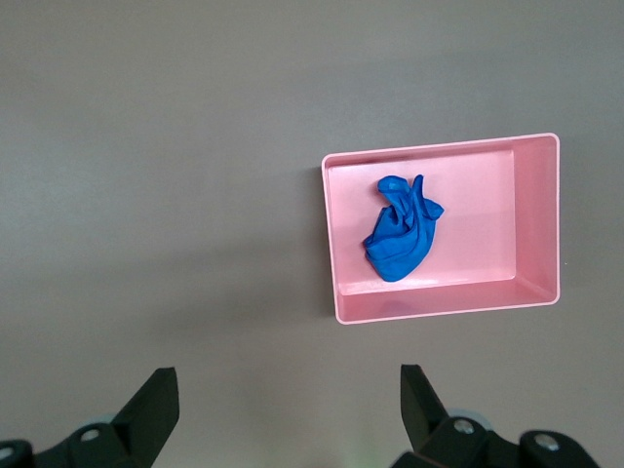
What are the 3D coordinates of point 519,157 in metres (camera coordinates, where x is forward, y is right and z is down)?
(0.581, 0.318, -0.121)

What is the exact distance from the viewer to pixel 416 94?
58.6 centimetres

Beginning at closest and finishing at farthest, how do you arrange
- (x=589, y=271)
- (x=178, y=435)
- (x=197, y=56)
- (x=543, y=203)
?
1. (x=543, y=203)
2. (x=197, y=56)
3. (x=589, y=271)
4. (x=178, y=435)

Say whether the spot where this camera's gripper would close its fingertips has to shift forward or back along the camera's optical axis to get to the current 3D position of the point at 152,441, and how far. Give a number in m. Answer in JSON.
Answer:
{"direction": "back", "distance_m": 0.037}

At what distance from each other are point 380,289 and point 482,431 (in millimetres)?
537

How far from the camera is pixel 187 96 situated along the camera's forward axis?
590mm

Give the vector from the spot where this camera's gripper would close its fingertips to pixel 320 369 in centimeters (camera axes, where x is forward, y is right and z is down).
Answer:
(49.6, 2.1, 17.4)

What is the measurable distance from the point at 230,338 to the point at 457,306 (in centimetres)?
37.7

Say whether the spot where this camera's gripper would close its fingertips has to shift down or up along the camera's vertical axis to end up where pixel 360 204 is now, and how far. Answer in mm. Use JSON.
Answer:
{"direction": "up", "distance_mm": 110}

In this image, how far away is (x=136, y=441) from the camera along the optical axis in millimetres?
116

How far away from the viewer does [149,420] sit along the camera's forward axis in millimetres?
124

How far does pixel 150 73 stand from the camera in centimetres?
58.5

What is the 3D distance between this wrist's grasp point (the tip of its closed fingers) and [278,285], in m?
0.48

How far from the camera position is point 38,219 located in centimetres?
62.3

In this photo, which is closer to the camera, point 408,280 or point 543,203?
point 543,203

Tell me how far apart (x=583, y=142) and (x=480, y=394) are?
1.494ft

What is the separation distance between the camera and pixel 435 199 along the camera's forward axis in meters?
0.61

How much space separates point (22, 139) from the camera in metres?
0.60

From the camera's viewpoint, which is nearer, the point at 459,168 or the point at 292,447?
the point at 459,168

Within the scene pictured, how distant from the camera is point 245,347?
65.5 cm

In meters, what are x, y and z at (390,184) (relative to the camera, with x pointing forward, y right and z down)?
(0.574, 0.116, -0.077)

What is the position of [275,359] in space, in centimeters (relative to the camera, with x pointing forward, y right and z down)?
(65.8, -6.8, 21.6)

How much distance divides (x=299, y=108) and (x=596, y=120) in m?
0.47

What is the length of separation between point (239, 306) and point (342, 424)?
28.5cm

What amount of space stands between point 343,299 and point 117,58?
1.713ft

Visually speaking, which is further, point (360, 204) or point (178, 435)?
point (178, 435)

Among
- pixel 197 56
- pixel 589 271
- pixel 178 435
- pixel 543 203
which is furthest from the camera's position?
pixel 178 435
